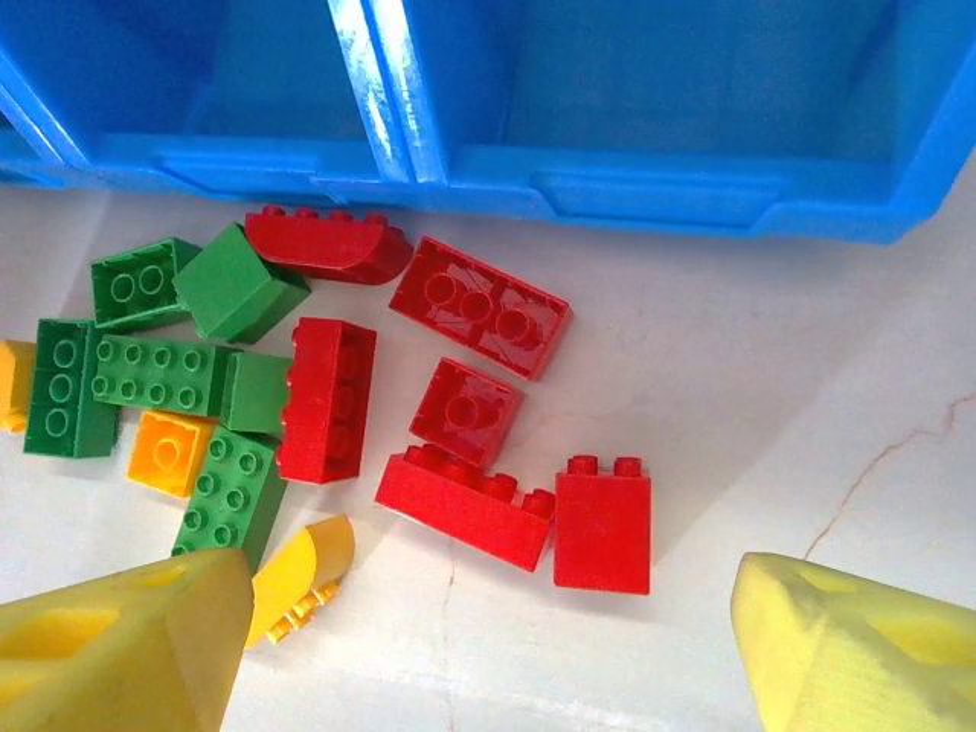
Question: If you're looking at the green lego at (x=238, y=296) in the image and want to look at the red two-stud brick at (x=601, y=510) next, which way do you shift your gaze, right or left?
Answer: right

Question: Turn the photo upside down with a half-turn. Is the red two-stud brick at (x=601, y=510) then to the left or right of the green brick at (x=69, y=426)?
Answer: left

Question: To put the green lego at (x=238, y=296) dead centre, is aiming the camera a bit more to the left the correct fix?
Answer: yes

Question: Swinging the camera left or right: which one points it more away from the green brick at (x=69, y=426)?
Answer: right

